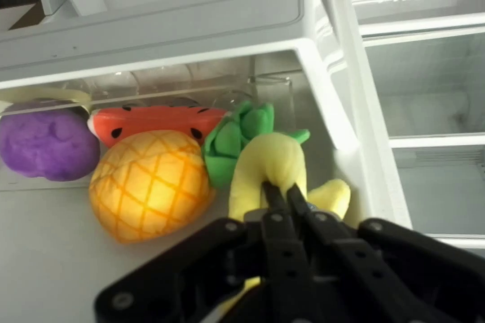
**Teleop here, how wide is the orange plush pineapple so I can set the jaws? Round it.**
9 centimetres.

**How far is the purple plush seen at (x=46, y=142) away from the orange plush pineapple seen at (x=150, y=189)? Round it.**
11 centimetres.

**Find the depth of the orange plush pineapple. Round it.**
23 centimetres.

